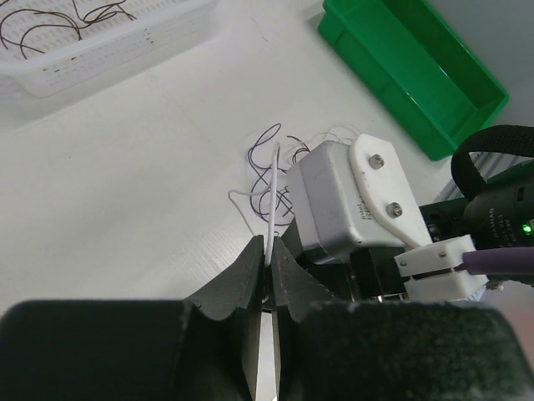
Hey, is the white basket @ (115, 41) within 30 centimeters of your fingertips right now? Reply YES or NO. NO
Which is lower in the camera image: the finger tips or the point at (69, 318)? the point at (69, 318)
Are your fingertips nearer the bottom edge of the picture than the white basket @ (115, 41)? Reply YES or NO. YES
